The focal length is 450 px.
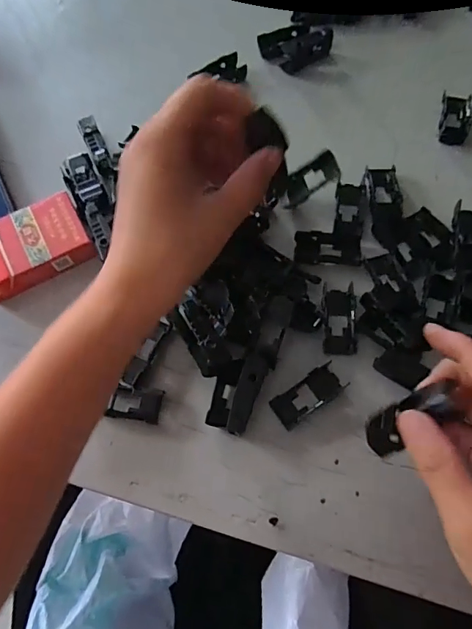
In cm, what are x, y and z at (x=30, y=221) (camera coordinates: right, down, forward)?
(-16.1, -7.3, 34.9)

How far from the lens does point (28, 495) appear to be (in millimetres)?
202

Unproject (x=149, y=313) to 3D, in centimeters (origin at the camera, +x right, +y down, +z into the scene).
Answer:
(-4.3, -0.1, 22.0)

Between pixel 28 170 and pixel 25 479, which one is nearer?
pixel 25 479

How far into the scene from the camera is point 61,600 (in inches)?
14.87

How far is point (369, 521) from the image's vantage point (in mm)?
287

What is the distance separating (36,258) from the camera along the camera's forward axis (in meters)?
0.336

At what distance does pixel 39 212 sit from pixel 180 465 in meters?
0.221

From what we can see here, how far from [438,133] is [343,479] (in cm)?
30.9

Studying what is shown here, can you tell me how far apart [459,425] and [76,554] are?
0.348 metres

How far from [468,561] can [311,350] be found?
15.7 centimetres

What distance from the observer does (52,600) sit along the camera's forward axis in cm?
37.4

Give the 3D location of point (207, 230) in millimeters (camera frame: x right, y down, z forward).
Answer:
(-14, -41, 220)

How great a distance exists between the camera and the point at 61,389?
0.203 m

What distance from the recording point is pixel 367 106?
41.7 centimetres

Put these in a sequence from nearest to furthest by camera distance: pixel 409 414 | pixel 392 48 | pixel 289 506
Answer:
1. pixel 409 414
2. pixel 289 506
3. pixel 392 48

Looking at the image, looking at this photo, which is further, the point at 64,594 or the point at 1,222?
the point at 64,594

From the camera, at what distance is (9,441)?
197 millimetres

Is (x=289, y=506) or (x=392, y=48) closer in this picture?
(x=289, y=506)

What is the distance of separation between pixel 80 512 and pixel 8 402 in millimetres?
292

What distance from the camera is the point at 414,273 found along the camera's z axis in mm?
342

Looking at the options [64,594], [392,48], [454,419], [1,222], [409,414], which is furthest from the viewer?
[392,48]

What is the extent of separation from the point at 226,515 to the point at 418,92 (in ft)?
1.323
